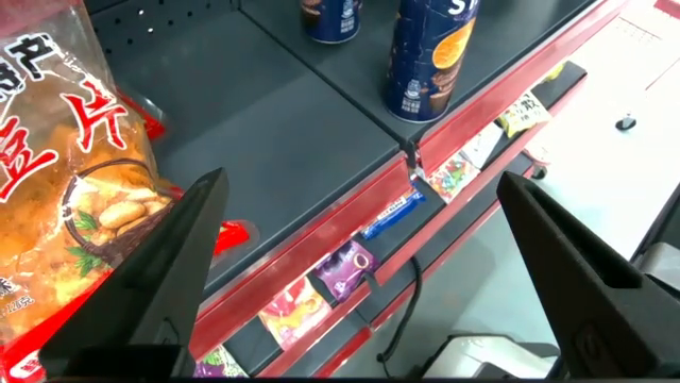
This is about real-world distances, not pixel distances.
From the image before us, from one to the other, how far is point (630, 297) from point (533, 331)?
1.302 meters

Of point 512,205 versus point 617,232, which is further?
point 617,232

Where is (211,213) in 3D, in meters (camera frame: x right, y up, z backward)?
(-0.039, -0.005, -0.107)

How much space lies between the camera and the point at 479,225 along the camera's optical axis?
121.2 cm

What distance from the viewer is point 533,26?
16.42 inches

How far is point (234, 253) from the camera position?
0.901ft

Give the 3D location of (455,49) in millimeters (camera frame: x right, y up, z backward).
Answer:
(95, 120, -283)

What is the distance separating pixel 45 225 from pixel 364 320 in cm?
93.0

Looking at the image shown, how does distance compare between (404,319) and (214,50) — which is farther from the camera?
(404,319)

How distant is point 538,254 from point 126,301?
11.1cm

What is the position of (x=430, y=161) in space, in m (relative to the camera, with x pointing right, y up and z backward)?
(0.094, 0.037, -0.359)

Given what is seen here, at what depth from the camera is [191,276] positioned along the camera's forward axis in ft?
0.299

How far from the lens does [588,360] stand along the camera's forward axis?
0.086m

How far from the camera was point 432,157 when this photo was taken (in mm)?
358

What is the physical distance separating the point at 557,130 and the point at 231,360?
155.1 cm

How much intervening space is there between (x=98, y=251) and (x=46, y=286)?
1.44 inches

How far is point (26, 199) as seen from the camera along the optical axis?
221 mm

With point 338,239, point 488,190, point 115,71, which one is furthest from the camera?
point 488,190

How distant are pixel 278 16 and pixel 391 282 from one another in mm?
856

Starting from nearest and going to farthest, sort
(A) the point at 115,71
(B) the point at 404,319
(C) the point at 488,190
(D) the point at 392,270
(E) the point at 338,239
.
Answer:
1. (E) the point at 338,239
2. (A) the point at 115,71
3. (D) the point at 392,270
4. (B) the point at 404,319
5. (C) the point at 488,190

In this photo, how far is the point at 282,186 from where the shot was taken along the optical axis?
310 millimetres

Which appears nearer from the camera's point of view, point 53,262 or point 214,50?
point 53,262

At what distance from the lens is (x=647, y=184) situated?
1397 millimetres
